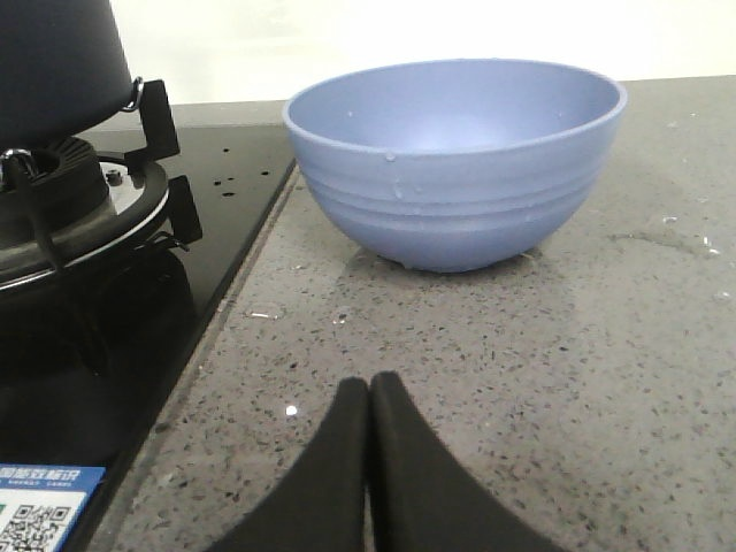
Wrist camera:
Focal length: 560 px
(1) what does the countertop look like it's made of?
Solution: it looks like it's made of speckled stone, maybe granite.
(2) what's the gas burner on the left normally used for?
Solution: it's normally used for heating pots and pans to cook food.
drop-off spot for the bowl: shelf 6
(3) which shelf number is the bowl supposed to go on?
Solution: it's supposed to go on shelf 6.
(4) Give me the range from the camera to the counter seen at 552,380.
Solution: Its depth is about 19.7 centimeters.
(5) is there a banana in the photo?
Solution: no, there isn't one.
